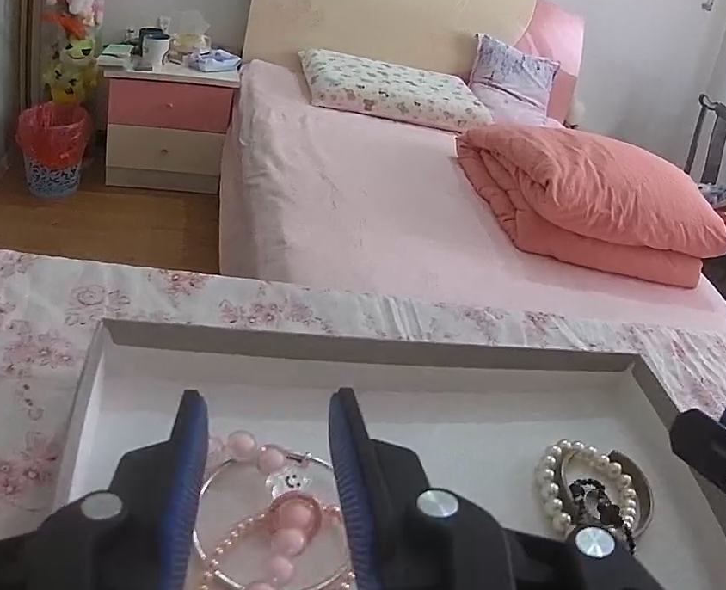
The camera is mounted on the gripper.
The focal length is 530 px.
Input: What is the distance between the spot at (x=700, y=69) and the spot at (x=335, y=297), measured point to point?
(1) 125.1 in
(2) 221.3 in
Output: 1
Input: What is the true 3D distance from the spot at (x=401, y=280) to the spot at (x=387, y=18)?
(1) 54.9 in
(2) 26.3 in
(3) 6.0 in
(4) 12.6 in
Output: 1
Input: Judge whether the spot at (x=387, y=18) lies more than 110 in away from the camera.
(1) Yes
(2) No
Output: 2
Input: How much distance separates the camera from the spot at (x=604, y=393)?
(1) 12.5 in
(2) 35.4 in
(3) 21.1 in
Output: 1
